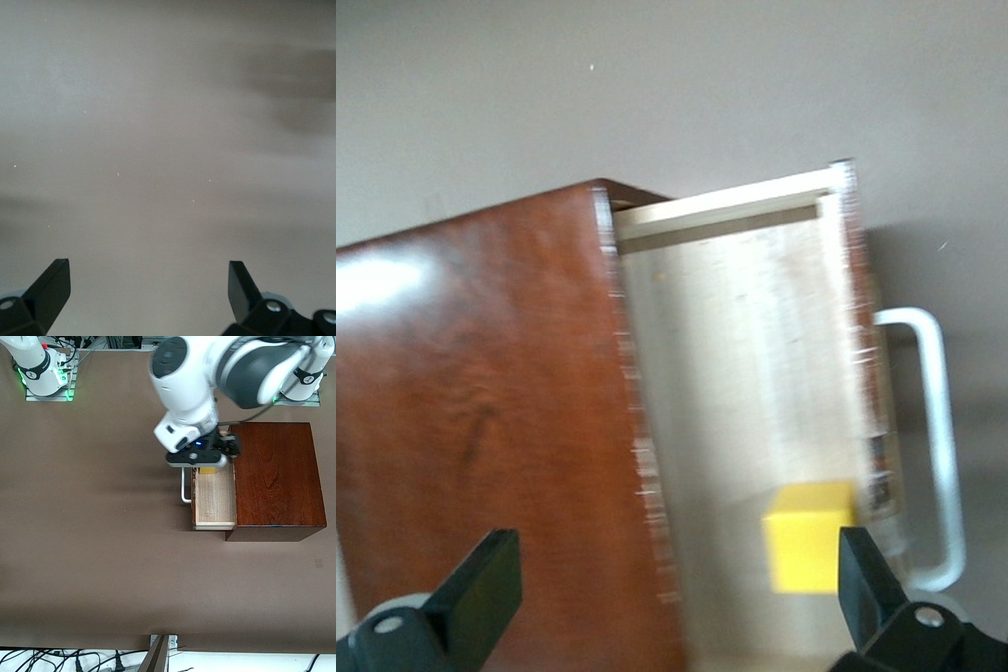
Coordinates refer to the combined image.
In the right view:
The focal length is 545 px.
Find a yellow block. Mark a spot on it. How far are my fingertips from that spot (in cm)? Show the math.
Where the fingertips would meet: pixel (680, 547), depth ≈ 16.4 cm
Yellow block: pixel (811, 538), depth ≈ 30.4 cm
Ahead = object depth − fingertip depth = 30.4 − 16.4 = 14.0 cm
Right of the fingertips ≈ 6.5 cm
Down from the fingertips ≈ 4.8 cm
Total distance = √(ahead² + right² + down²) = √(14.0² + 6.5² + 4.8²) = 16.2 cm
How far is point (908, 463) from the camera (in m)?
0.456
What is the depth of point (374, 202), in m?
0.598
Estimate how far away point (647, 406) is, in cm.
30.1
